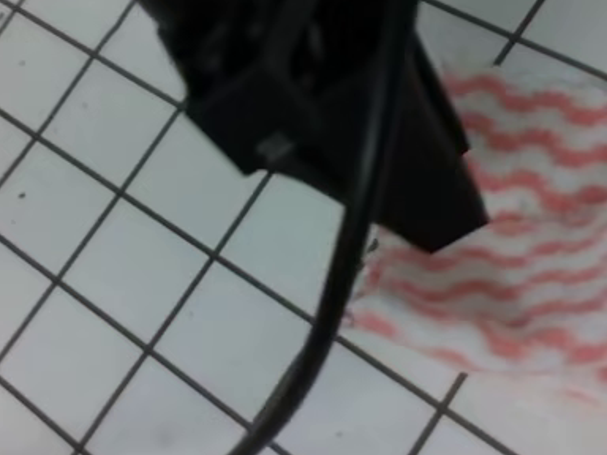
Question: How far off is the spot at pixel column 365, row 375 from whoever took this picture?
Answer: About 297 mm

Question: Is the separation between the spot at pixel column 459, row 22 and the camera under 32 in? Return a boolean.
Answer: True

